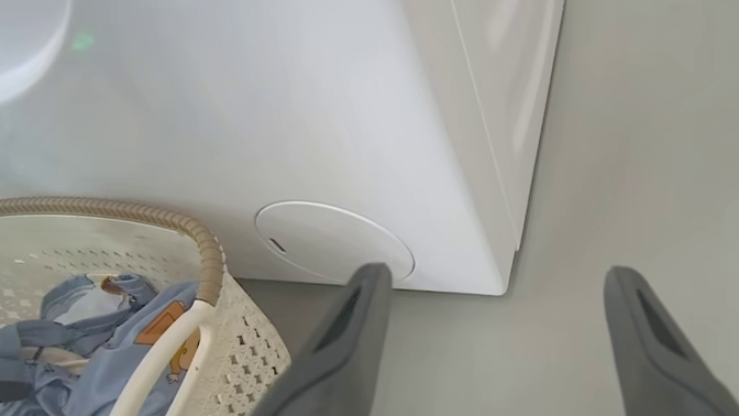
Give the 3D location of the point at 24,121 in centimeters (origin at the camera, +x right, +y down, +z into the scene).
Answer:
(-19.4, -5.0, 34.8)

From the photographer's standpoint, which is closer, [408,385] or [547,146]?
[408,385]

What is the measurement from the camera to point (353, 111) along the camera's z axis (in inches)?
9.71

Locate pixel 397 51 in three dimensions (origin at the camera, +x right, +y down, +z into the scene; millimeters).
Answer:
(11, -60, 209)

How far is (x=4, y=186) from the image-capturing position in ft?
1.435

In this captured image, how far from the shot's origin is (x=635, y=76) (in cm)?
46.0

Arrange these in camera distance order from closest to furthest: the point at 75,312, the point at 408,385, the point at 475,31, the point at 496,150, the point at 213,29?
the point at 213,29
the point at 475,31
the point at 496,150
the point at 408,385
the point at 75,312

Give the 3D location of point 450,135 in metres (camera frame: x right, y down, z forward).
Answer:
(0.037, -0.033, 0.248)

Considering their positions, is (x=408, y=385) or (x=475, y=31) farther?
(x=408, y=385)

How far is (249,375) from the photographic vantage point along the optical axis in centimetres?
34.5

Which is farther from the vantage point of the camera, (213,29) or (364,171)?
(364,171)

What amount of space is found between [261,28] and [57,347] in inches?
11.63

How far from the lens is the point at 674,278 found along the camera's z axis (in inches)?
13.24

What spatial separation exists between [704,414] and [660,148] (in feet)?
1.301

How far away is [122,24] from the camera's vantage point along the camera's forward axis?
9.83 inches

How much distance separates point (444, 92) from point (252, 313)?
0.186m

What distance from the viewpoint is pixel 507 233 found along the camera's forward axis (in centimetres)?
35.1

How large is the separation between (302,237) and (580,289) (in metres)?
0.191

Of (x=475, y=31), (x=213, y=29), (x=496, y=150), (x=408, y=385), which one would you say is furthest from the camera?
(x=408, y=385)

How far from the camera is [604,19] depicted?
0.522 meters

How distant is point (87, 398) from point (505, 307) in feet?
0.815

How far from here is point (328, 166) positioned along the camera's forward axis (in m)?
0.290

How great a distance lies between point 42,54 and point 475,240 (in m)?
0.243
